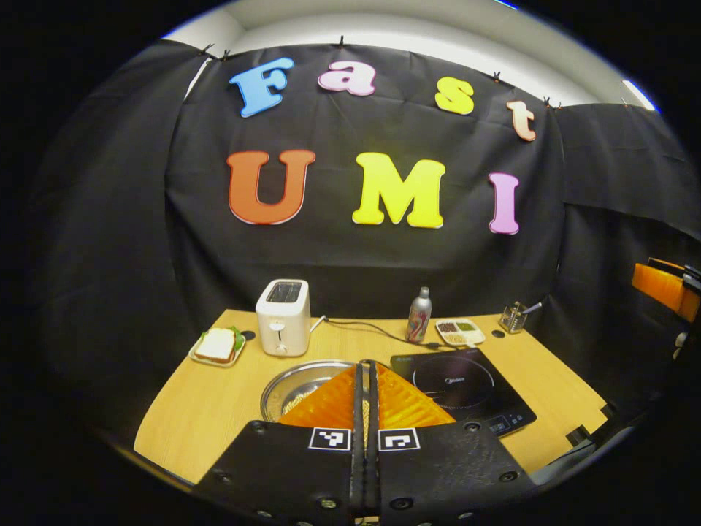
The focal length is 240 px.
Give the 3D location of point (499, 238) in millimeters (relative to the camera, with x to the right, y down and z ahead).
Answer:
(610, -119, 820)

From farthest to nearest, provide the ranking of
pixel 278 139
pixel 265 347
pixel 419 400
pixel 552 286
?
pixel 552 286 → pixel 278 139 → pixel 265 347 → pixel 419 400

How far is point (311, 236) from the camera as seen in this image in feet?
2.477

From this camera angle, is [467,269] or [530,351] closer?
[530,351]

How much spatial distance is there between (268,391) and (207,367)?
219 millimetres

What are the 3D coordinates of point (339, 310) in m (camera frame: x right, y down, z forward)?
(-0.041, 0.198, 0.836)

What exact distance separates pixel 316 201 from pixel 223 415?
0.705 meters

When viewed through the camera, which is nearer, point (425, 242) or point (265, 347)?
point (265, 347)

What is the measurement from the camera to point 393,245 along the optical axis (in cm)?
79.4

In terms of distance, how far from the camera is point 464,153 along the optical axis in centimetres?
71.3

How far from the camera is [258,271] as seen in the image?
0.766 meters

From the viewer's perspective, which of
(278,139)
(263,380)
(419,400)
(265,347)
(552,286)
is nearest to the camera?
(419,400)

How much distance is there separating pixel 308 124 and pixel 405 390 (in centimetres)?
82.3

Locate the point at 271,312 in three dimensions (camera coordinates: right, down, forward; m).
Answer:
(-0.180, 0.124, 0.495)

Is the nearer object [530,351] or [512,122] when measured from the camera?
[530,351]

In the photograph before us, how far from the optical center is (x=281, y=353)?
515mm

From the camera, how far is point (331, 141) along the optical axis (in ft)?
2.192

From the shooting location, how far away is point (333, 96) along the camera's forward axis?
0.615 m

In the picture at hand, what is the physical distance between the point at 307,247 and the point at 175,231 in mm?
506

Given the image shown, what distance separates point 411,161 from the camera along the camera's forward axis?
0.713 meters

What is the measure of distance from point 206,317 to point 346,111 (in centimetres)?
99.5

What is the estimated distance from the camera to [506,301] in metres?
0.856

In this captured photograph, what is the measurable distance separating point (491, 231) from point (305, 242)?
715mm
